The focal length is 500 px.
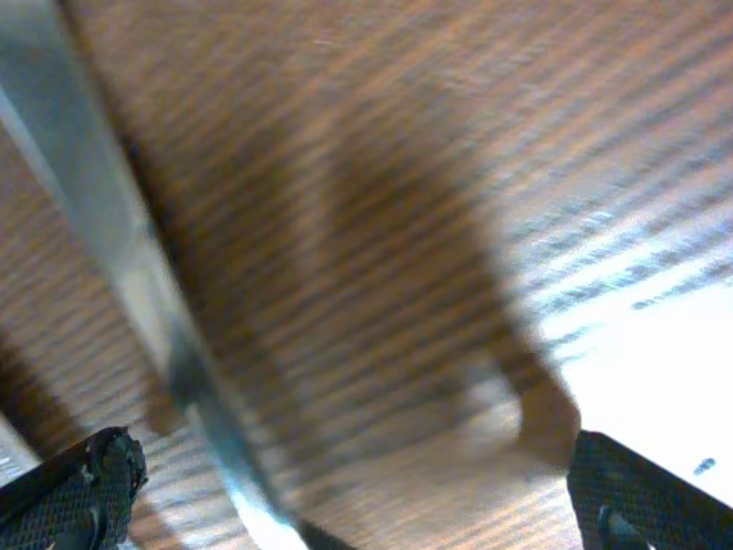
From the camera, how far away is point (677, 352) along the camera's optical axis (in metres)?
0.095

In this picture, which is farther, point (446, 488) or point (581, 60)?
point (446, 488)

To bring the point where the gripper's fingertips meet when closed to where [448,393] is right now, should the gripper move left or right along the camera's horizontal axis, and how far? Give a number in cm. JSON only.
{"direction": "right", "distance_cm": 2.0}

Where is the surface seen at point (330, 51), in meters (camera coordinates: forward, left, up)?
(0.081, 0.006, 0.037)

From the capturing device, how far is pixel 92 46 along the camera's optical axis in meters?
0.082

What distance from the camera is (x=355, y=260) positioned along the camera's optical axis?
0.299 feet

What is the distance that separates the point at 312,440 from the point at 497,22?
0.084 meters

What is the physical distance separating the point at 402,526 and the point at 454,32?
97 mm

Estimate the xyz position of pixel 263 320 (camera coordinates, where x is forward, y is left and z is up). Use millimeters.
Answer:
(94, 20, -9)

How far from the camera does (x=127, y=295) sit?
93mm

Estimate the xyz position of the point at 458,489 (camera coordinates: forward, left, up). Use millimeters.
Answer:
(104, -19, -45)

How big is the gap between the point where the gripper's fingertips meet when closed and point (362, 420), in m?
0.008

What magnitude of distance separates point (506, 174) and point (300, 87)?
0.038m

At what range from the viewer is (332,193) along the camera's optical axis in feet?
0.288

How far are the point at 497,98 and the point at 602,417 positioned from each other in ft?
0.212

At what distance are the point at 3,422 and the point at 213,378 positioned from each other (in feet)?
0.156

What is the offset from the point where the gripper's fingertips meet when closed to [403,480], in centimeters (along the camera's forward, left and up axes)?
(0.9, -1.1, -0.8)

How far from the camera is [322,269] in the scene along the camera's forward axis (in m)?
0.092

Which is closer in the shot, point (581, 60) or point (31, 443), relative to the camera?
point (581, 60)

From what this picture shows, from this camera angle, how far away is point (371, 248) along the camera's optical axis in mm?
90

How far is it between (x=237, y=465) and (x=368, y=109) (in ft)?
0.249

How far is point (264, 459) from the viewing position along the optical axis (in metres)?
0.103

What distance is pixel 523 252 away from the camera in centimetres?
9.0

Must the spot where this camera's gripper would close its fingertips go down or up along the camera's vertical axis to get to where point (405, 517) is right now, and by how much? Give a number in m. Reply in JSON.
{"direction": "down", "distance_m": 0.017}
